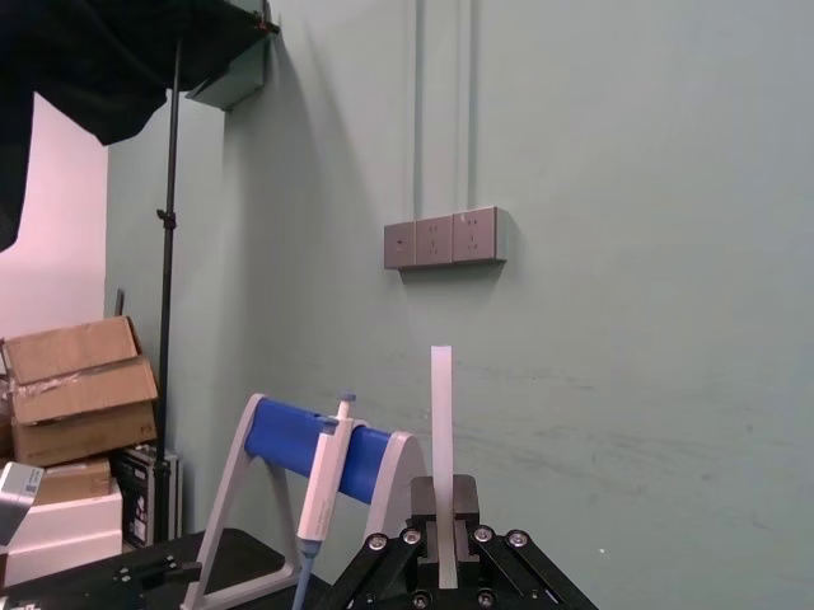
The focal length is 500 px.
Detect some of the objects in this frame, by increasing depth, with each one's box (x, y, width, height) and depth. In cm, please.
1. blue white pipette stand: [181, 394, 246, 216]; 47.0 cm
2. white pipette: [293, 394, 62, 216]; 49.7 cm
3. wall power socket: [384, 207, 123, 64]; 82.5 cm
4. black cloth: [0, 0, 267, 252]; 111.0 cm
5. white box: [5, 529, 117, 58]; 141.7 cm
6. white box: [8, 482, 114, 72]; 151.2 cm
7. cardboard box: [34, 458, 78, 48]; 152.5 cm
8. cardboard box: [4, 316, 136, 69]; 155.2 cm
9. cardboard box: [13, 403, 143, 63]; 162.1 cm
10. cardboard box: [13, 356, 145, 68]; 164.4 cm
11. cardboard box: [0, 414, 13, 44]; 173.7 cm

